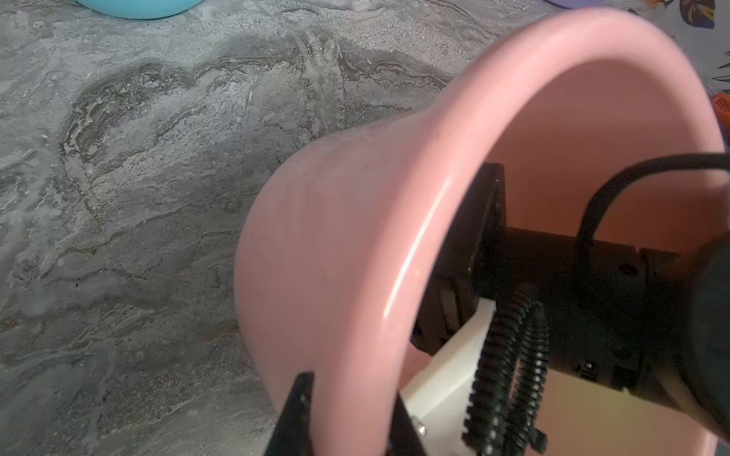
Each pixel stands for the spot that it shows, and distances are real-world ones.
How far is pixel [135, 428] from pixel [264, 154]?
7.6 inches.

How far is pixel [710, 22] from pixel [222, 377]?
26.3 inches.

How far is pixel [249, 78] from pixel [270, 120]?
1.6 inches.

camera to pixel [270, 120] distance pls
11.8 inches.

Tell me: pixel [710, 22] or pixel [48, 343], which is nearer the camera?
Pixel [48, 343].

